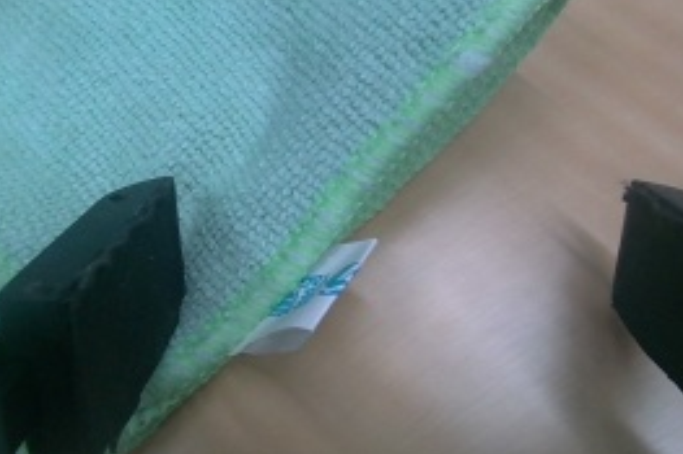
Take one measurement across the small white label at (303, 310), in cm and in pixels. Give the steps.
Real size: about 2.7 cm
Opposite edges: (262, 355), (370, 239)
Size in the image = sqrt((370 - 262)^2 + (355 - 239)^2) = 158 px
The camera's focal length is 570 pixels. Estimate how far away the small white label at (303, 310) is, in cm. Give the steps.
Depth = focal length * real size / size in the image = 570 * 2.7 / 158 = 9.7 cm
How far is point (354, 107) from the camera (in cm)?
9.4
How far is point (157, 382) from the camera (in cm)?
8.6
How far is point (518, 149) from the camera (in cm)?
11.6
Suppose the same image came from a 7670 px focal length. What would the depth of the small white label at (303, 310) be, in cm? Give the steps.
Depth = focal length * real size / size in the image = 7670 * 2.7 / 158 = 131.1 cm
